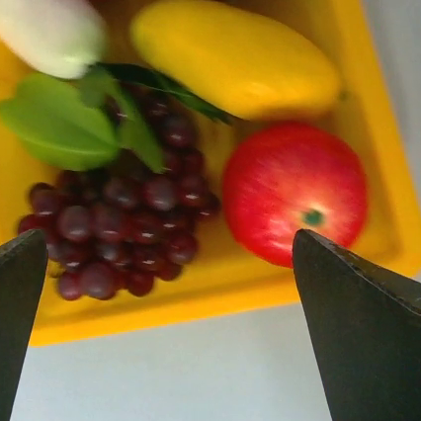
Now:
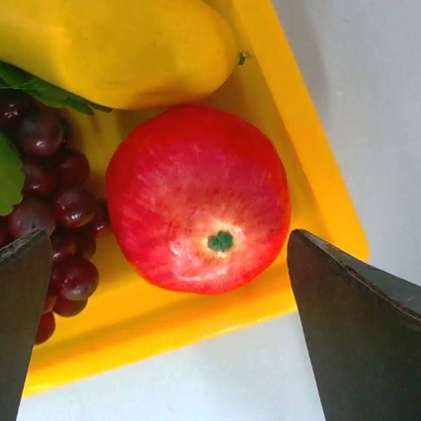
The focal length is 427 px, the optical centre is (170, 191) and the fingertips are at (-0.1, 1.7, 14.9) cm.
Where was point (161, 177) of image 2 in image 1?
[276, 163]
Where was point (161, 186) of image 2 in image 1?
[275, 169]
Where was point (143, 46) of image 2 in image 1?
[273, 74]
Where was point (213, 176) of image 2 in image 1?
[315, 168]
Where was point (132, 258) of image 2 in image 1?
[240, 224]
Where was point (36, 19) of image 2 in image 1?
[195, 46]
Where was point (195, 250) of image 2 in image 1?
[293, 222]
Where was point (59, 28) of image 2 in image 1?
[212, 54]
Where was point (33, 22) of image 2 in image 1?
[192, 47]
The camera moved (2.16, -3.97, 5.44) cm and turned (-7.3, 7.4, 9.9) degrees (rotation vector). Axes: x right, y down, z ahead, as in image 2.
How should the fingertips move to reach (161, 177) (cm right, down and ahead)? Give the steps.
Same point in image 1: (276, 163)
Lens distortion: small
Without the rotation = (276, 163) rotated by (7.3, -7.4, -9.9) degrees = (210, 96)
Shift in y = 96 - 177 = -81 px
Pixels from centre = 96 - 191 = -95 px
Depth = (focal length * move down - pixels from centre * move ahead) / shift = (427 * (-3.97) - (-95) * 5.44) / (-81) = (-1695.19 - (-516.8)) / (-81) = -1178.39 / (-81) = 14.5 cm
Right of the camera = (x - centre x) * depth / focal length = (161 - 170) * 14.5 / 427 = -0.3 cm
Down from the camera = (y - centre y) * depth / focal length = (177 - 191) * 14.5 / 427 = -0.5 cm
From the fingertips = (right, down, depth) - fingertips = (-0.3, -0.5, 14.5) - (-0.1, 1.7, 14.9) = (-0.2, -2.2, -0.4) cm
Between the fingers? maybe
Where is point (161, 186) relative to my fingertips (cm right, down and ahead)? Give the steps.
Same point in image 1: (275, 169)
Lens distortion: small
Without the rotation = (275, 169) rotated by (7.3, -7.4, -9.9) degrees = (210, 102)
Shift in y = 102 - 186 = -84 px
Pixels from centre = 102 - 191 = -89 px
Depth = (focal length * move down - pixels from centre * move ahead) / shift = (427 * (-3.97) - (-89) * 5.44) / (-84) = (-1695.19 - (-484.16)) / (-84) = -1211.03 / (-84) = 14.4 cm
Right of the camera = (x - centre x) * depth / focal length = (161 - 170) * 14.4 / 427 = -0.3 cm
Down from the camera = (y - centre y) * depth / focal length = (186 - 191) * 14.4 / 427 = -0.2 cm
From the fingertips = (right, down, depth) - fingertips = (-0.3, -0.2, 14.4) - (-0.1, 1.7, 14.9) = (-0.2, -1.9, -0.5) cm
Between the fingers? maybe
